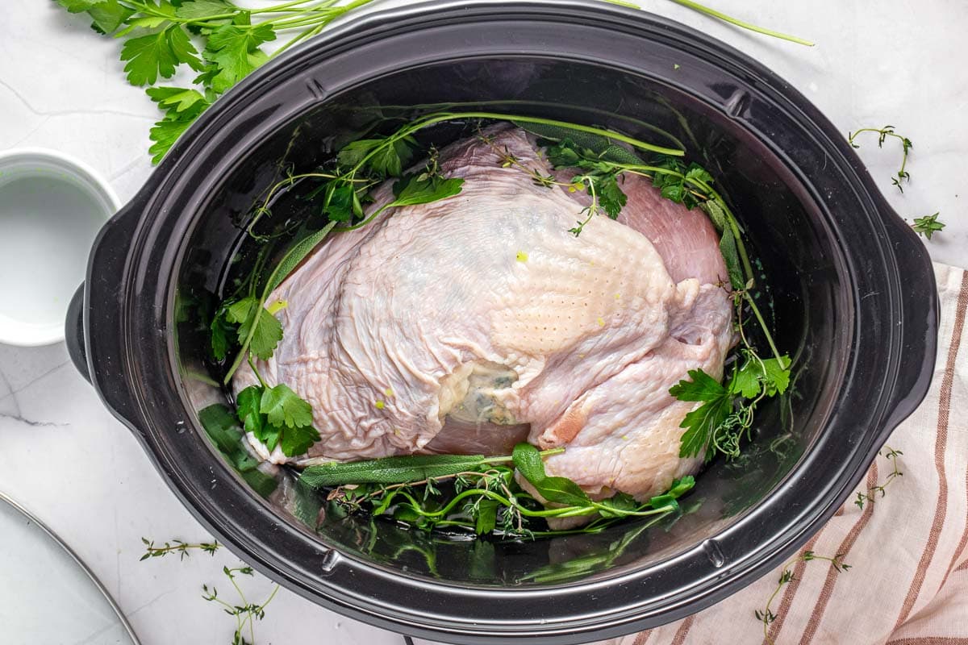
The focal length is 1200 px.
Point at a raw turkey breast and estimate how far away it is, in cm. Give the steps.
Pixel: (508, 328)
Opposite edges: (237, 374), (729, 320)
Apparent span = √((729 - 237)² + (374 - 320)²) = 495 px
True span ≈ 22.5 cm
Distance = focal length × true span / apparent span = 1200 × 22.5 / 495 = 54.5 cm
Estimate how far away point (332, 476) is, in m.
0.562
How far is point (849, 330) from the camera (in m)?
0.519
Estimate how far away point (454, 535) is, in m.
0.575
